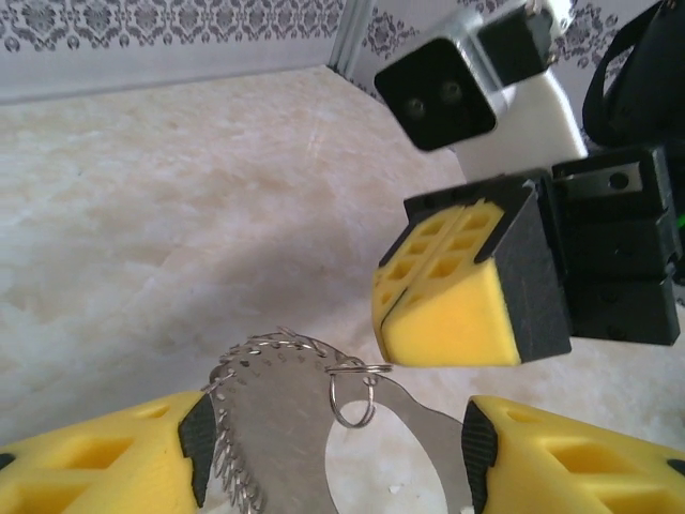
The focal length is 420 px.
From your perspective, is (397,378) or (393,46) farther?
(393,46)

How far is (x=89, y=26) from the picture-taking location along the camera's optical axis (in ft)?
1.545

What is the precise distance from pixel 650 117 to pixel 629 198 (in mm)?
61

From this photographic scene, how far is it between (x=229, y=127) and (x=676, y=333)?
492 mm

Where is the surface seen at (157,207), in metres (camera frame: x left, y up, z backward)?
(0.165, 0.050, -0.390)

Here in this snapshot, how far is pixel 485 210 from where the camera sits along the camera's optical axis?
14.6cm

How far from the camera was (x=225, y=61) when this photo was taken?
640 millimetres

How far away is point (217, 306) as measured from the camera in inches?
13.16

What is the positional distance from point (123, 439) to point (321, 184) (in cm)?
44.1

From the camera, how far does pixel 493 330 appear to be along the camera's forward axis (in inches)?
4.87

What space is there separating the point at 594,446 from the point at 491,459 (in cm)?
1.8

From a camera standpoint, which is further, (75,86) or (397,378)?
(75,86)

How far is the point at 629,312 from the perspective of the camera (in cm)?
14.6

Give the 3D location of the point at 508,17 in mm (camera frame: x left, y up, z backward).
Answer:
(-57, 80, -137)

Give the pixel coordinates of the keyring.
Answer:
[278,428]

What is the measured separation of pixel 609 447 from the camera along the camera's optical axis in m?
0.068

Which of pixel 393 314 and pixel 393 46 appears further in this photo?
pixel 393 46

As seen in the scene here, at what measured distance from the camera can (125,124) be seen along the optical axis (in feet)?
1.516
